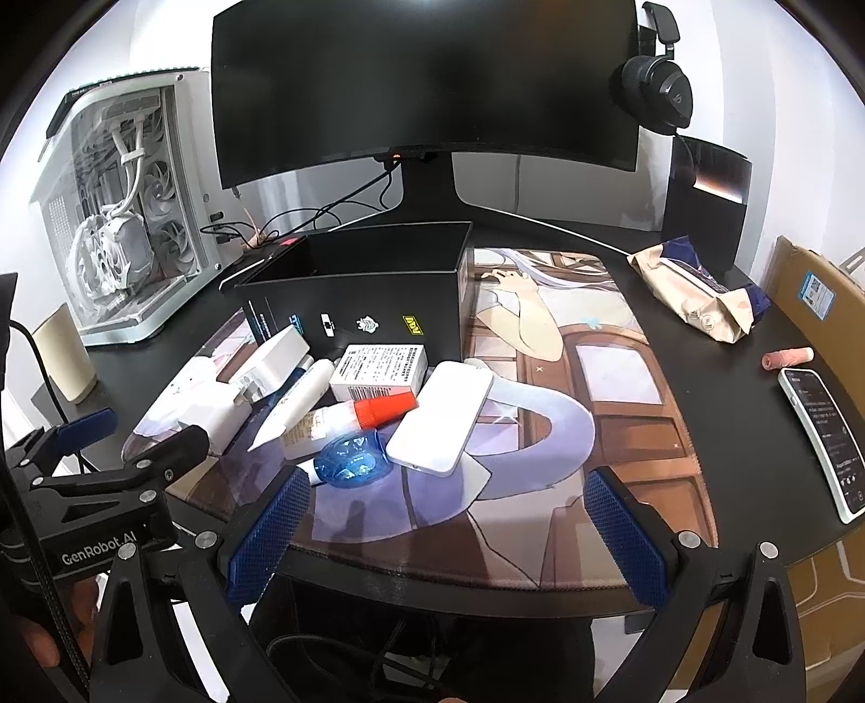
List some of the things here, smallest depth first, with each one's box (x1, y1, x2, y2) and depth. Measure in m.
1. blue plastic object: [226, 469, 311, 609]; 0.061 m
2. blue plastic object: [583, 471, 669, 609]; 0.063 m
3. blue plastic object: [314, 430, 392, 489]; 0.164 m
4. glue bottle with red cap: [281, 392, 417, 460]; 0.178 m
5. white power bank: [386, 361, 494, 477]; 0.181 m
6. white charger: [229, 326, 309, 403]; 0.197 m
7. black open box: [238, 222, 478, 365]; 0.204 m
8. small white box: [330, 344, 428, 402]; 0.209 m
9. beige snack bag: [628, 238, 769, 343]; 0.293 m

